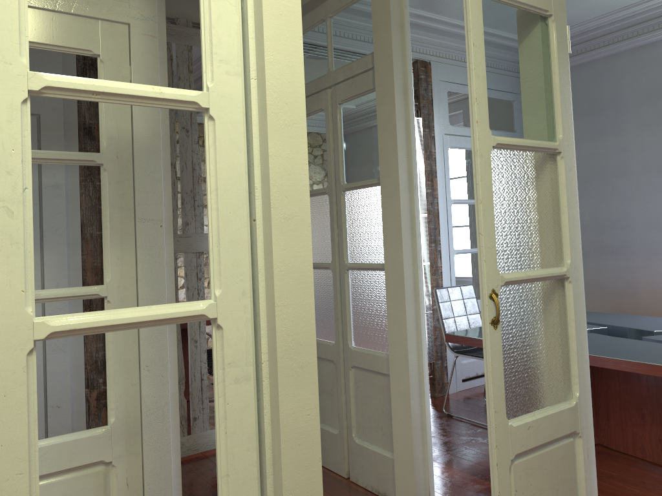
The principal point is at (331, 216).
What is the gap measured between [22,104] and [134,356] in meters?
1.13

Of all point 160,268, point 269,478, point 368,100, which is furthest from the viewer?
point 368,100

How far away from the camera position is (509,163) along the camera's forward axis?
184cm

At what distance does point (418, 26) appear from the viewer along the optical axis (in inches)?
181

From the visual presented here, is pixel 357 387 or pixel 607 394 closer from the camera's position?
pixel 357 387

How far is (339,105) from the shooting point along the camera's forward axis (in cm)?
316

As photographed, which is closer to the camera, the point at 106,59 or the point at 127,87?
the point at 127,87

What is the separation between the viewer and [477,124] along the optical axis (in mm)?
1736

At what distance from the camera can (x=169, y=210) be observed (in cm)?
201

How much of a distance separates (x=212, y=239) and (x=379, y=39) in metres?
1.84

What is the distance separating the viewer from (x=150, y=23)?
2.00 meters

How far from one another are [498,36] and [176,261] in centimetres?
245

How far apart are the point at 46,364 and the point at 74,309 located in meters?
0.32

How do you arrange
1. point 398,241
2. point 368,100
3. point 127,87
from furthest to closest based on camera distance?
point 368,100 → point 398,241 → point 127,87

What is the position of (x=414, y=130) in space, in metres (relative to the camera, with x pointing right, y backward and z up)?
(0.39, -2.70, 0.41)

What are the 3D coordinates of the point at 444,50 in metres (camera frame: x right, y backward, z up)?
(0.98, -4.93, 1.43)

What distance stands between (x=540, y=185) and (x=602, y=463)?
211cm

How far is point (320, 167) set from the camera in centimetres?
333

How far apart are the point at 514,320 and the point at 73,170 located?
2.58m

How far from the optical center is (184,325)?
14.3 ft

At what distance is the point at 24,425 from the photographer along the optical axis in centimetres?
97

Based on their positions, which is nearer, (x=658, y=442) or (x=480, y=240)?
(x=480, y=240)

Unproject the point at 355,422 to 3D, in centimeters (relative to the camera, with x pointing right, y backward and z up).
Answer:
(13, -309, -112)
